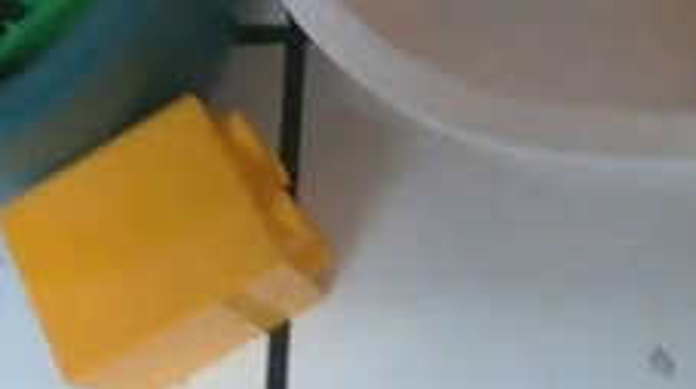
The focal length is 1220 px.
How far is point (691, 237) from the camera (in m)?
0.195
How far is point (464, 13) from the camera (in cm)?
21.2
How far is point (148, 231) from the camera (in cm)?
18.7
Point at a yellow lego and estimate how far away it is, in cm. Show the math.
Location: (160, 246)
Opposite edges: (41, 323), (286, 178)
Size in pixels = √((286 − 41)² + (323 − 178)²) = 285 px
Actual size ≈ 4.4 cm
Distance = focal length × actual size ÷ size in pixels = 1220 × 4.4 ÷ 285 = 18.8 cm
